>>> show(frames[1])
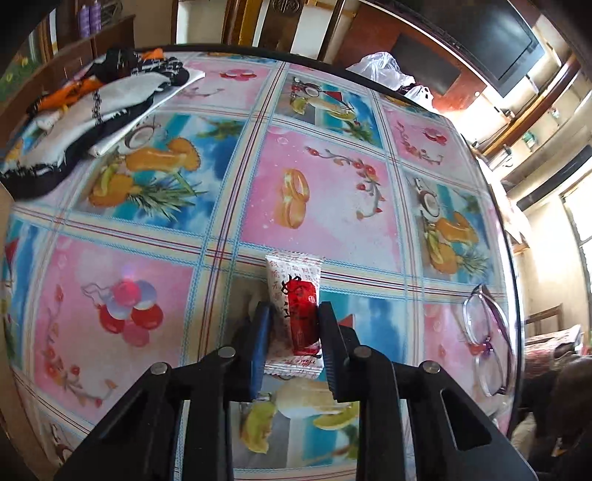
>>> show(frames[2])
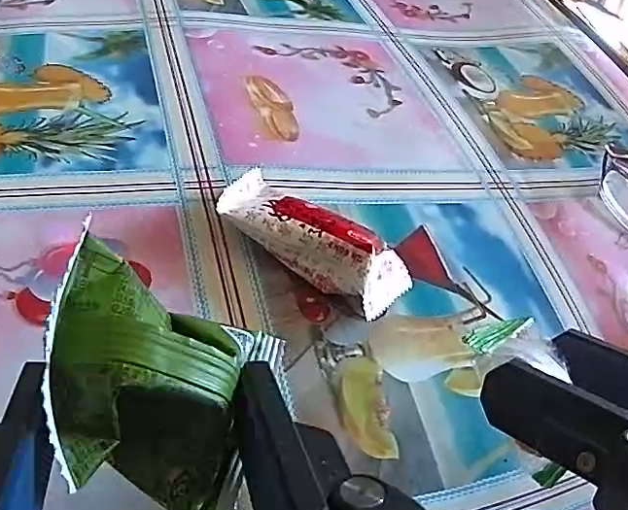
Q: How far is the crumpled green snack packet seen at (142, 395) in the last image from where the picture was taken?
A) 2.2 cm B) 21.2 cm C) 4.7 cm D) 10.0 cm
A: D) 10.0 cm
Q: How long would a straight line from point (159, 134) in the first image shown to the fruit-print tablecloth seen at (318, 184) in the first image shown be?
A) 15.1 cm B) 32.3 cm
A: A) 15.1 cm
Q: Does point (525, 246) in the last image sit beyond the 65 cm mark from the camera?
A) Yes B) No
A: B) No
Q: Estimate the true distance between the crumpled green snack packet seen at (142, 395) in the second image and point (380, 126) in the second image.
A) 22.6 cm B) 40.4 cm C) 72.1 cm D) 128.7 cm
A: A) 22.6 cm
